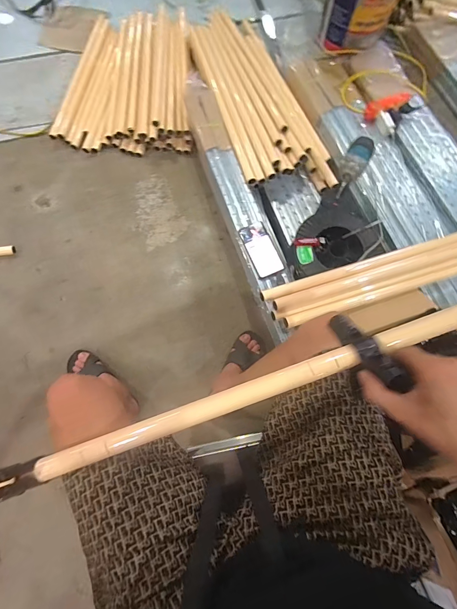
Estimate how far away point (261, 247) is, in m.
0.90
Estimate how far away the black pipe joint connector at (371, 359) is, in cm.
39.4
